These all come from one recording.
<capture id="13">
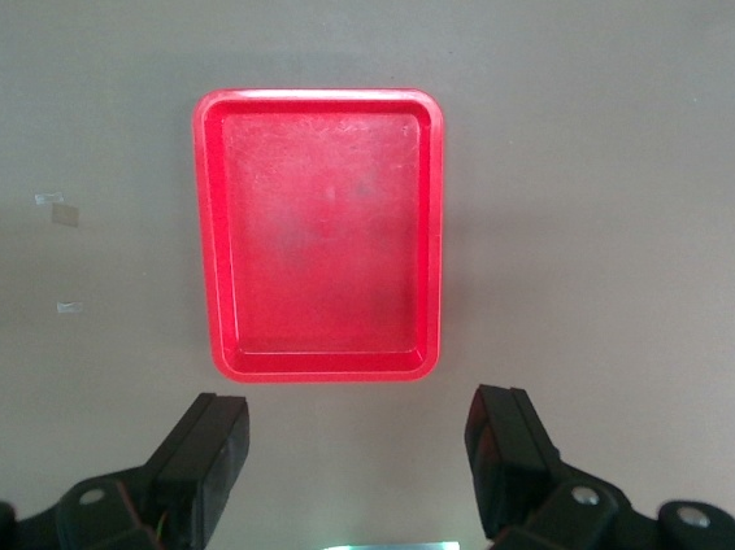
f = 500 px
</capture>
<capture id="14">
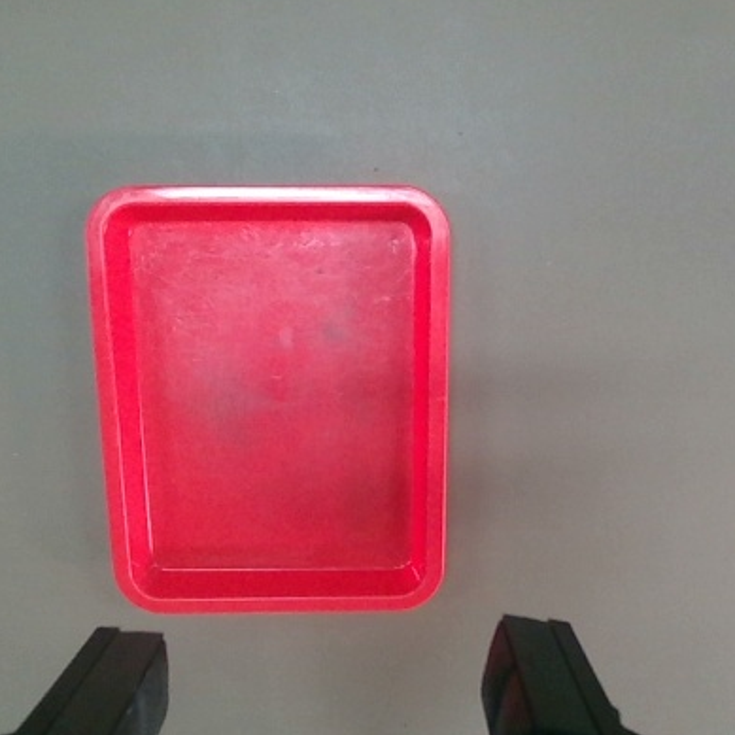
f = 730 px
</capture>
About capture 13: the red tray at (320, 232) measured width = 26.6 cm
